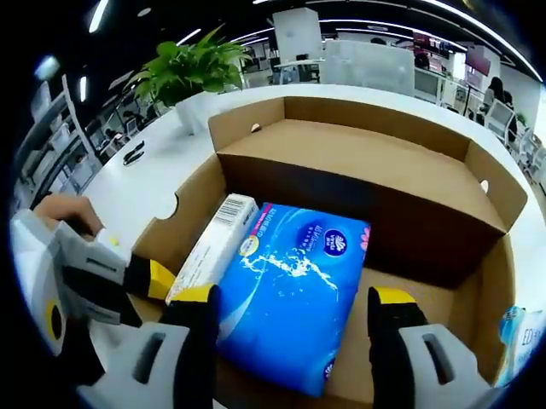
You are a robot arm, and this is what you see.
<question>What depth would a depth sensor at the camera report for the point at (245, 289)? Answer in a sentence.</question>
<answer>From the viewpoint of this photo, the point at (245, 289) is 11 centimetres away.</answer>
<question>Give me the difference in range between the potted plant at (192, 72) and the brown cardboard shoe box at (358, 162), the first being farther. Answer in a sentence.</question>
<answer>From the viewpoint, the potted plant at (192, 72) is farther than the brown cardboard shoe box at (358, 162) by approximately 19 centimetres.</answer>
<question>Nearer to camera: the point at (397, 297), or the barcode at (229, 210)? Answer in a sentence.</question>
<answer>For the point at (397, 297) versus the barcode at (229, 210), closer to the camera is the point at (397, 297).</answer>
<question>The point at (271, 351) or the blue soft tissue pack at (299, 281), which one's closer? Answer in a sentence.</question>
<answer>Weighing the blue soft tissue pack at (299, 281) against the point at (271, 351) for camera distance, the nearer is the point at (271, 351).</answer>
